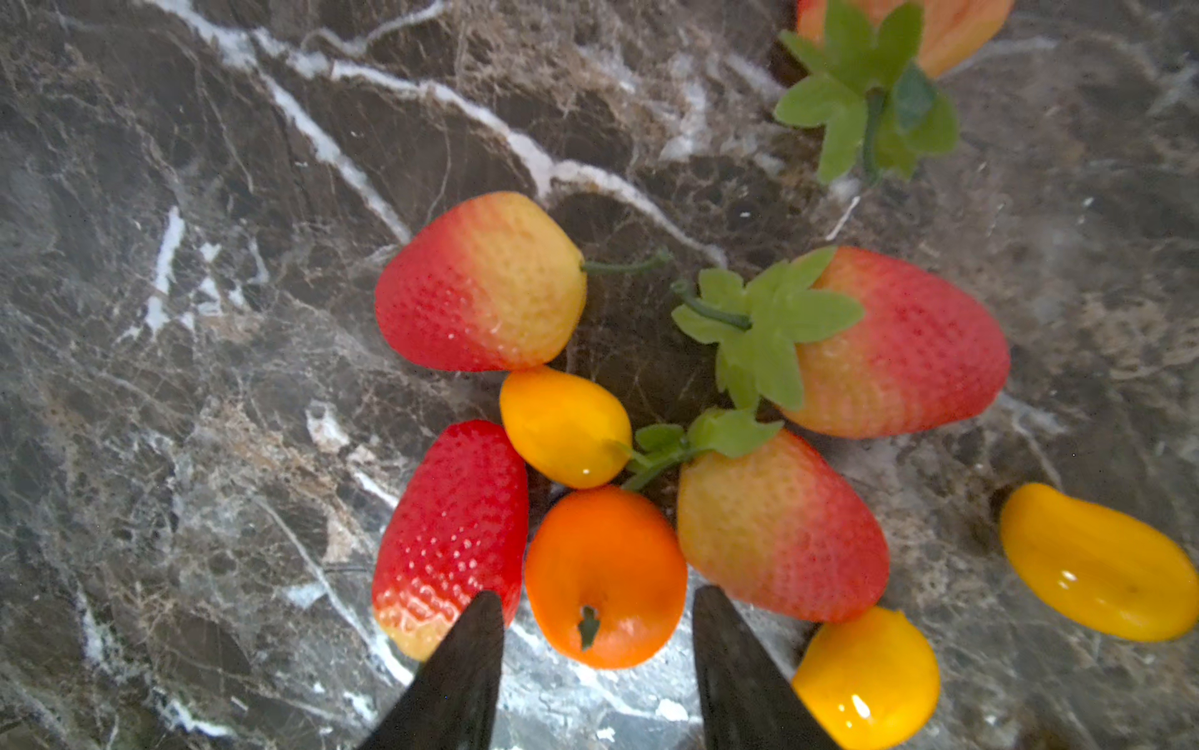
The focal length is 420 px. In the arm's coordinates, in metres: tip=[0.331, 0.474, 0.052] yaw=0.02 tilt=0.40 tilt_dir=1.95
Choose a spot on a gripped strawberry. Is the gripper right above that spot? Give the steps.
Gripped strawberry: pixel (780, 535)
Where the gripper would land: (597, 599)
Error right in the image ≈ 0.040 m
Error up in the image ≈ 0.017 m
Image right, in the arm's axes = (cos(yaw), sin(yaw)) = (cos(0.02), sin(0.02)) = (1.000, 0.020)
Image up, in the arm's axes = (-sin(yaw), cos(yaw)) = (-0.020, 1.000)
Move = error right · image right + error up · image up = 0.040 · (1.000, 0.020) + 0.017 · (-0.020, 1.000) = (0.040, 0.018) m
Target = tip + move = (0.331, 0.474) + (0.040, 0.018) = (0.371, 0.492) m
Distance to move = √(0.040² + 0.018²) = 0.044 m
Lined up (within 0.02 m)? 0.044 ≥ 0.02, so no
